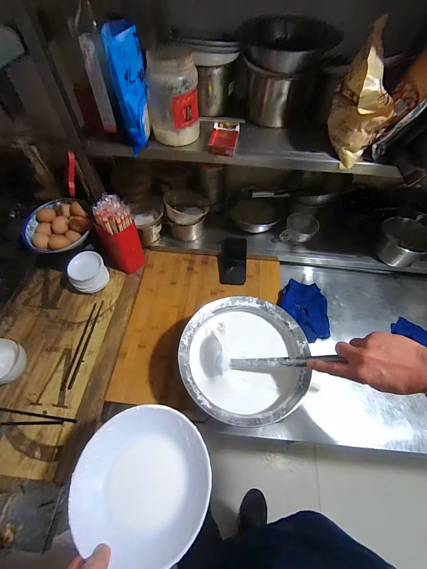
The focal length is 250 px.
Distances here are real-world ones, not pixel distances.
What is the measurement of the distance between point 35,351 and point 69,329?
0.294 feet

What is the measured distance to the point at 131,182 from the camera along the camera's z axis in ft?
2.88

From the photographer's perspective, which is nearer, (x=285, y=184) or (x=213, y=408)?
(x=213, y=408)

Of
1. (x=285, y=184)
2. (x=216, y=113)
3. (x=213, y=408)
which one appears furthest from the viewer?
(x=285, y=184)

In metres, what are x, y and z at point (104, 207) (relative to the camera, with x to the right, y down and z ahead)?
(-0.274, -0.193, 0.639)

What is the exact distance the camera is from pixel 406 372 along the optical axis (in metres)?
0.35

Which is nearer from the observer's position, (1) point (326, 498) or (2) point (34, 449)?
(2) point (34, 449)

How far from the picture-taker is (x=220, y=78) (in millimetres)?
603

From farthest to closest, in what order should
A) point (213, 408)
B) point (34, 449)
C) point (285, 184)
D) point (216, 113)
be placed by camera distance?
point (285, 184) > point (216, 113) > point (34, 449) > point (213, 408)

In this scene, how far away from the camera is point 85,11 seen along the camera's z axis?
17.15 inches

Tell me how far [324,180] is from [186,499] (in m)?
0.91

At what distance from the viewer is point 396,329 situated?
0.75 metres

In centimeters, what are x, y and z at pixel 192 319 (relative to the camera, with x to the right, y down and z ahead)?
(-4.6, 7.8, 56.7)

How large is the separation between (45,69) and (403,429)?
109.0 cm

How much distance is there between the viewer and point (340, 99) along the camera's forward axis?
0.54 m

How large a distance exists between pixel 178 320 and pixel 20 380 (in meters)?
0.40

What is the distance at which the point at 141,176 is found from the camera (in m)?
0.88

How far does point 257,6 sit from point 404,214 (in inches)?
32.32

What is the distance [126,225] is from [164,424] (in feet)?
1.57

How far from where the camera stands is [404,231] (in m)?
0.82

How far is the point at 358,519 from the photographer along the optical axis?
1325 mm

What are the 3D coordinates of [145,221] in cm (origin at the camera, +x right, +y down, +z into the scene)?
(-22.3, -20.8, 83.9)
